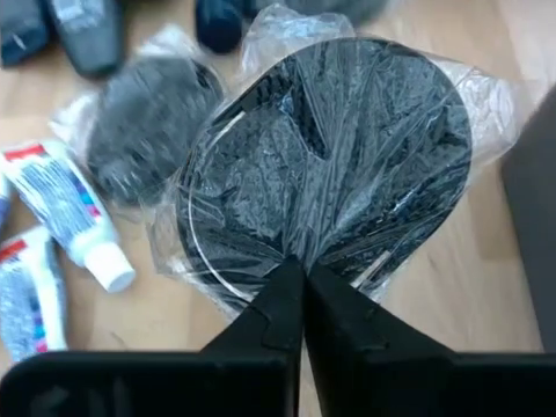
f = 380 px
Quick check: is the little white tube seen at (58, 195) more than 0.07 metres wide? no
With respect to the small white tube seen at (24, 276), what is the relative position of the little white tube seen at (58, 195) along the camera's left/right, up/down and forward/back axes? 0.007 metres right, 0.039 metres up, 0.017 metres forward
